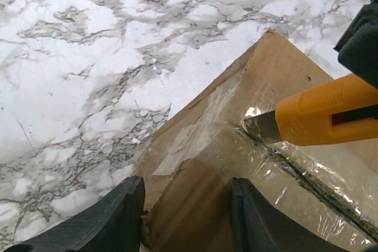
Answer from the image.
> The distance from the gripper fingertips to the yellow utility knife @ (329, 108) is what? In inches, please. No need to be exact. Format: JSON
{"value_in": 3}
